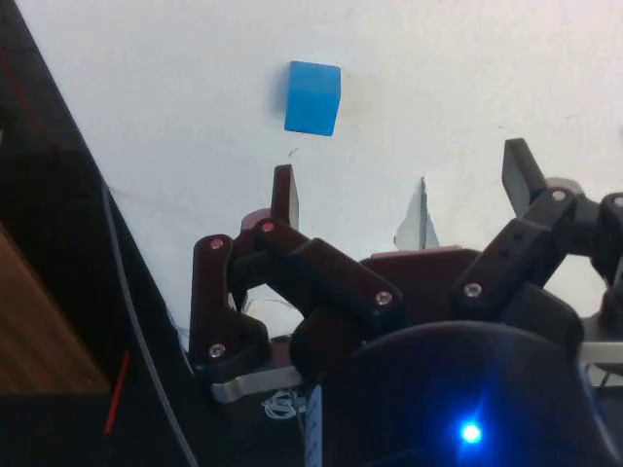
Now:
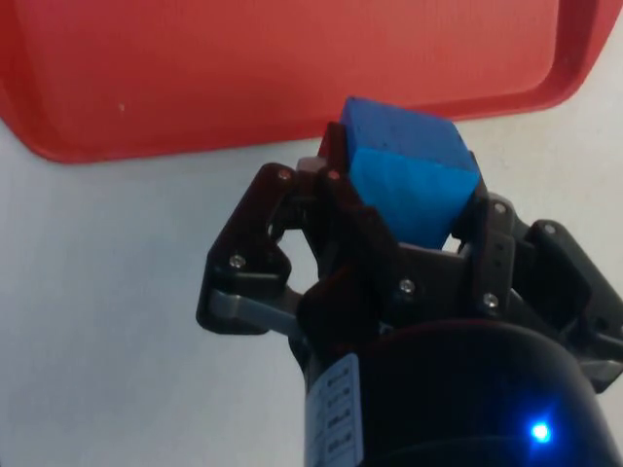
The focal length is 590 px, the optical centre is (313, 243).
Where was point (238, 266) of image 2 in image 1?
moved
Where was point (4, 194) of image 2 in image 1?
out of view
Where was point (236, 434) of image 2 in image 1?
[246, 69]
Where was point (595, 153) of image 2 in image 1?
out of view
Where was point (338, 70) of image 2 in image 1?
out of view
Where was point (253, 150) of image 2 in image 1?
out of view
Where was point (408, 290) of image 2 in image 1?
moved
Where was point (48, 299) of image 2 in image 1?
out of view
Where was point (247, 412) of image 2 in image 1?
[252, 46]
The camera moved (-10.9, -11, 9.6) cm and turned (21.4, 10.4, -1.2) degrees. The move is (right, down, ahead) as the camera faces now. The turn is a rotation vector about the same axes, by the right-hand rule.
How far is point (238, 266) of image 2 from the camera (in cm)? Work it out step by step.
Same point in image 1: it moved, so can't triangulate
Depth by eye ≈ 15.2 cm
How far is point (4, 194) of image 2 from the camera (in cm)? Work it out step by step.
Same point in image 1: out of view, so can't triangulate
Depth by eye ≈ 37.7 cm
